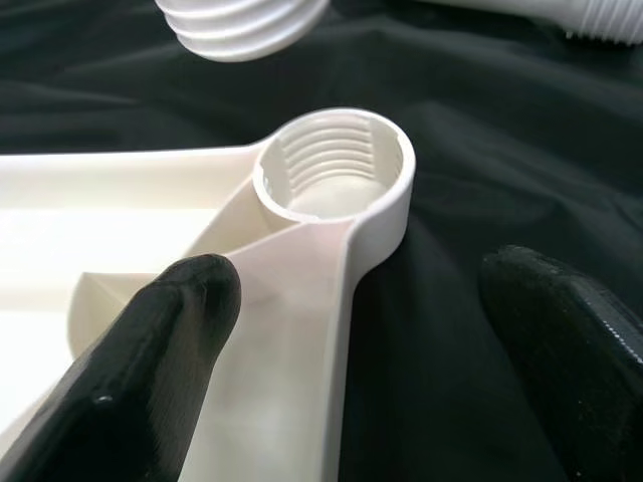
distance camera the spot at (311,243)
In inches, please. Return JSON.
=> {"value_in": 4.8}
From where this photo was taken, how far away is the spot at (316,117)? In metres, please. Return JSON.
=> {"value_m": 0.166}
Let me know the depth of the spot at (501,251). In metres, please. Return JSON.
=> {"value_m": 0.096}
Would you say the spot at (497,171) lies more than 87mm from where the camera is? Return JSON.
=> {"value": true}
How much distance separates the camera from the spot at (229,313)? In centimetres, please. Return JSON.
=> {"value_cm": 9.7}
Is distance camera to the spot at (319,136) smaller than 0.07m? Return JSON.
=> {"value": false}
